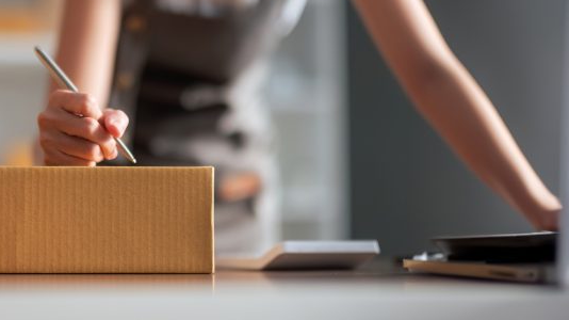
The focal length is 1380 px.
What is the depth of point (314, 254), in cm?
133.2
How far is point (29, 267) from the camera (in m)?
1.186
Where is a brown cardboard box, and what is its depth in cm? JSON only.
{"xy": [69, 218], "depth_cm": 118.2}
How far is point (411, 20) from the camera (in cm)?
177.3
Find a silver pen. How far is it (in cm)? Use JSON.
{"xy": [72, 88], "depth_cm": 133.5}
